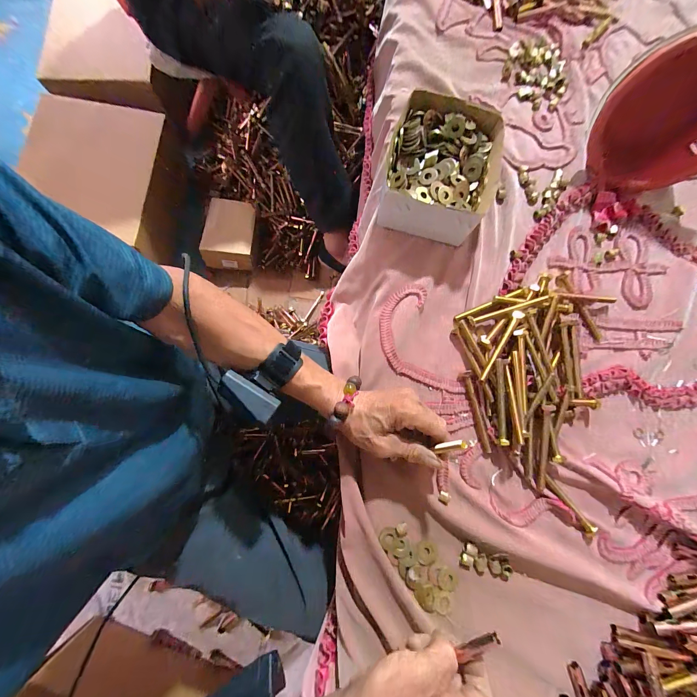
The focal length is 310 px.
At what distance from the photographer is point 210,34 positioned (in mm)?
602

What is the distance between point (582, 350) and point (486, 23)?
60.9cm

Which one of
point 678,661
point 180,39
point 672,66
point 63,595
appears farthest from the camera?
point 180,39

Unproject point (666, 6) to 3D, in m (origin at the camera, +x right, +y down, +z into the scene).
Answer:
(0.622, -0.669, 0.598)

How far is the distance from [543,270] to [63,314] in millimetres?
543

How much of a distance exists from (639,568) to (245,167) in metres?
1.112

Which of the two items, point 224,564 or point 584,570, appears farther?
point 224,564

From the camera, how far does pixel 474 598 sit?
1.198 ft

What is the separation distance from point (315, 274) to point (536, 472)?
0.736 meters

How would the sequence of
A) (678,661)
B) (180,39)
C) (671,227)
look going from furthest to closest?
(180,39)
(671,227)
(678,661)

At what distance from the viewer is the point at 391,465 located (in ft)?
1.267

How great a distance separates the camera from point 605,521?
15.14 inches

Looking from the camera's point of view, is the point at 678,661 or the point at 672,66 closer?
the point at 678,661

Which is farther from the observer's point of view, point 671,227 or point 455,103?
point 671,227

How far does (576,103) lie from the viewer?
0.520 meters

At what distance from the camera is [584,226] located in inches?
18.22

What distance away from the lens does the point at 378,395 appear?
35.5 centimetres

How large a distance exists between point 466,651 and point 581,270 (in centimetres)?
48.5

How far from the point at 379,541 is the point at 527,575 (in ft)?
0.615

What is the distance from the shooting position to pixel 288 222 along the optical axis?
897mm

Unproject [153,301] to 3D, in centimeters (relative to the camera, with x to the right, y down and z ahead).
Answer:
(-18.2, -4.4, 28.5)

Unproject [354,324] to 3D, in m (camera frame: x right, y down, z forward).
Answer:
(0.010, -0.038, 0.483)

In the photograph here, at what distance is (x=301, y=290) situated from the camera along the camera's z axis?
0.922 m
